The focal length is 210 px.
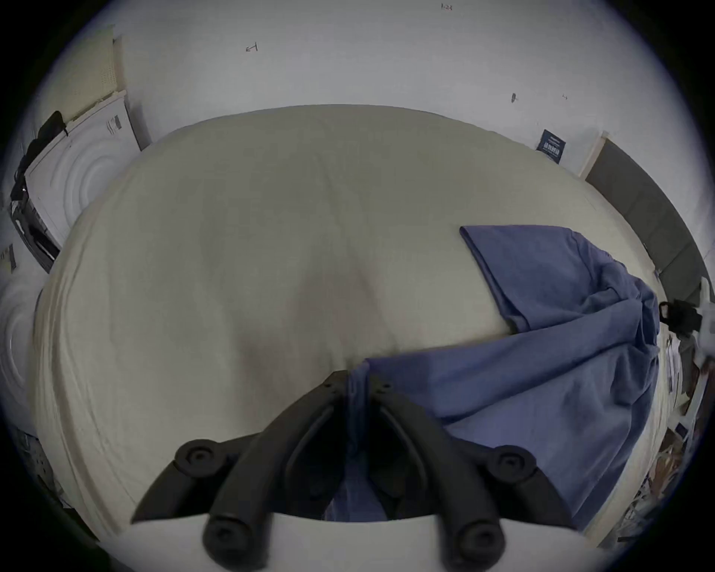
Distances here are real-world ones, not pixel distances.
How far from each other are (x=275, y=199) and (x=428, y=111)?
745mm

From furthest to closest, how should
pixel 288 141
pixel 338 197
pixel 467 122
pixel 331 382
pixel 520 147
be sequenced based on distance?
1. pixel 467 122
2. pixel 520 147
3. pixel 288 141
4. pixel 338 197
5. pixel 331 382

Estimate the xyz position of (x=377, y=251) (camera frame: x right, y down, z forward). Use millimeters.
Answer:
(14, -26, 153)

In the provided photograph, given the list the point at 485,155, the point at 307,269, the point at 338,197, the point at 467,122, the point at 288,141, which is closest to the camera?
the point at 307,269

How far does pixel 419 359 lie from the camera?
0.11 meters

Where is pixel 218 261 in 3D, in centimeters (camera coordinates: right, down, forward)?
(-10.8, -1.9, 14.0)

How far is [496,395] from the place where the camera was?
106 mm

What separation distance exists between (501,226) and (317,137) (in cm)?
29.8

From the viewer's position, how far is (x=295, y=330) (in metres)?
0.12

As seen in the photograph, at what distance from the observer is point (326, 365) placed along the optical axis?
0.11 metres

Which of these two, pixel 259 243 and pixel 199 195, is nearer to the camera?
pixel 259 243

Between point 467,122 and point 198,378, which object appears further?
point 467,122

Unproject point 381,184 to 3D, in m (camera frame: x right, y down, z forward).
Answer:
(0.024, -0.107, 0.204)

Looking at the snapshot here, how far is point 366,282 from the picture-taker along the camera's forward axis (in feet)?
0.45

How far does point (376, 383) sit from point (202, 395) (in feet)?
0.33

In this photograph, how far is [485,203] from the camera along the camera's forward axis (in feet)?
0.68

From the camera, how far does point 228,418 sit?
87mm

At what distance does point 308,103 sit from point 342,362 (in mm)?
841

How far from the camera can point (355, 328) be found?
0.397 ft

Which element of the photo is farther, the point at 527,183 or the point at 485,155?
the point at 485,155

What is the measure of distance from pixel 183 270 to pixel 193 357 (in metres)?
0.08

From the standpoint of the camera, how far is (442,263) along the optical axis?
15.1 centimetres

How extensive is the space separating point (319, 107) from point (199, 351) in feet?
2.33
